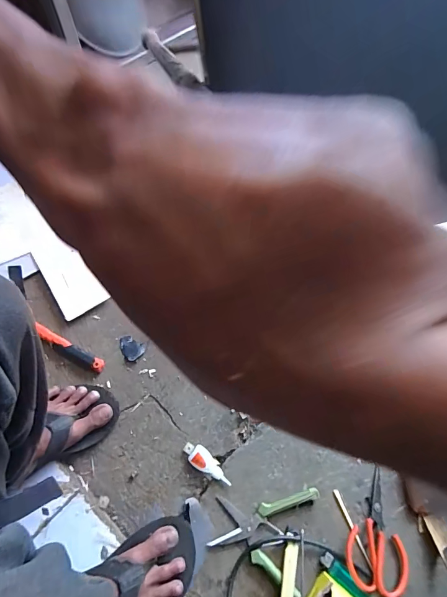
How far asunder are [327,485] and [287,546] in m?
0.109

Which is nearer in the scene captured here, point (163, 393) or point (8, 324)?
point (8, 324)

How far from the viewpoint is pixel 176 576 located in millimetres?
504

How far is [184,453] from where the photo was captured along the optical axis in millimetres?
593

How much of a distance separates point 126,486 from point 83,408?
0.146 metres

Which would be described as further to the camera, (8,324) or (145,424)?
(145,424)

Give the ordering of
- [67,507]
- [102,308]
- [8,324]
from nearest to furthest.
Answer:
[8,324] < [67,507] < [102,308]

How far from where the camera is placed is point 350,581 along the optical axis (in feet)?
1.674

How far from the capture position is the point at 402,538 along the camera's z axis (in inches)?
21.45

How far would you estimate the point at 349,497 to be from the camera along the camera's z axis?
0.574m

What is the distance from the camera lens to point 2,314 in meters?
0.263

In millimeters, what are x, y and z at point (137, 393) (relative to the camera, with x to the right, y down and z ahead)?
(-156, 171, 635)

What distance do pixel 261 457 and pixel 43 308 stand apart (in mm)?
496

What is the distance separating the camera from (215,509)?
1.841ft

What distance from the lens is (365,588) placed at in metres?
0.508

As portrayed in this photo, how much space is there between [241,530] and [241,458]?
101 mm

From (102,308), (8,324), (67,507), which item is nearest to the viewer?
(8,324)

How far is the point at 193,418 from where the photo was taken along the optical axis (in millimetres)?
618

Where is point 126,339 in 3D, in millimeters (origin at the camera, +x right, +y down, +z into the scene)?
(-187, 77, 672)

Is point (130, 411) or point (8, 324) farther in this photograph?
point (130, 411)

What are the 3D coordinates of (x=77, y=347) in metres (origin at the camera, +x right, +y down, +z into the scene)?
(-0.273, 0.092, 0.657)

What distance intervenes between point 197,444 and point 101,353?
0.242 metres

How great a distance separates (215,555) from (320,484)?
19.5 cm
